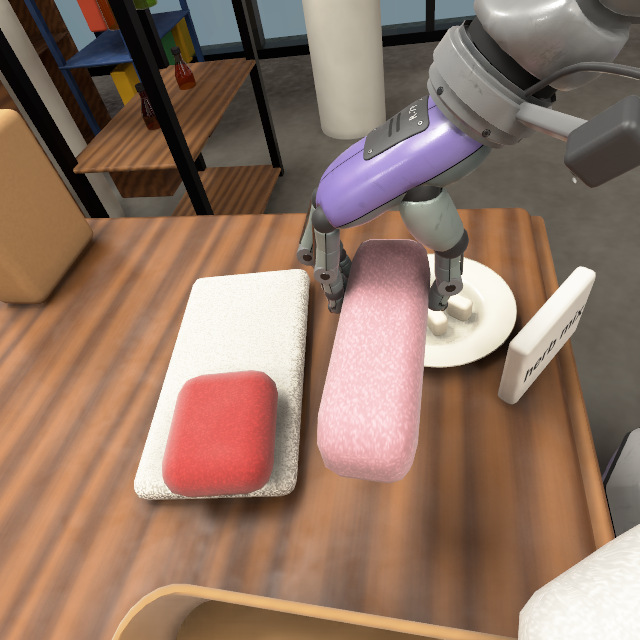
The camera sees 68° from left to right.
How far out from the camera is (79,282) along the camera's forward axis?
715mm

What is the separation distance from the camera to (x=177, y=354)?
54.6 centimetres

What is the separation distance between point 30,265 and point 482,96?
652 mm

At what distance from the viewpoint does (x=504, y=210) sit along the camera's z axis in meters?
0.677

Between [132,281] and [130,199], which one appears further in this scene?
[130,199]

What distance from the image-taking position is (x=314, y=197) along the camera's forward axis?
29.4 cm

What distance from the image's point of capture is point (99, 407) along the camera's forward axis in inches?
21.63

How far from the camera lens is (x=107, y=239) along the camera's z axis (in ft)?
2.562

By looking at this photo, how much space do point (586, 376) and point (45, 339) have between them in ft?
4.486

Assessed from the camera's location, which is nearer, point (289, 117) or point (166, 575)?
point (166, 575)

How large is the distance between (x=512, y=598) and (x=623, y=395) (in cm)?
118.0

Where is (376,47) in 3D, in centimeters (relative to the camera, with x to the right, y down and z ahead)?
(26.9, -129.8, 225.0)

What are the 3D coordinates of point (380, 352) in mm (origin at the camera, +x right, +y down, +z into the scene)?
(36, 19, 281)

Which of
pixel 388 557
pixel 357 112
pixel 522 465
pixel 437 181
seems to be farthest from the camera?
pixel 357 112

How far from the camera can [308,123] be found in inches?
106.75

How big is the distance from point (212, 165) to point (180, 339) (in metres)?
2.206

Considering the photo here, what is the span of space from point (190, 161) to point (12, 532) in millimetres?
1221

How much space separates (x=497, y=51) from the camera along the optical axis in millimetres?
207

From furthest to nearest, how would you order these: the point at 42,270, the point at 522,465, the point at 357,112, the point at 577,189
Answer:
1. the point at 357,112
2. the point at 577,189
3. the point at 42,270
4. the point at 522,465

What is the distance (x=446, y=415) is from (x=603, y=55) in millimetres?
349

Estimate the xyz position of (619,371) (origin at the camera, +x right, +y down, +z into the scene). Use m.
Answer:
(0.867, 0.149, 1.367)

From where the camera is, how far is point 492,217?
670 mm

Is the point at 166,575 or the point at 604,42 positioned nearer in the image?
the point at 604,42
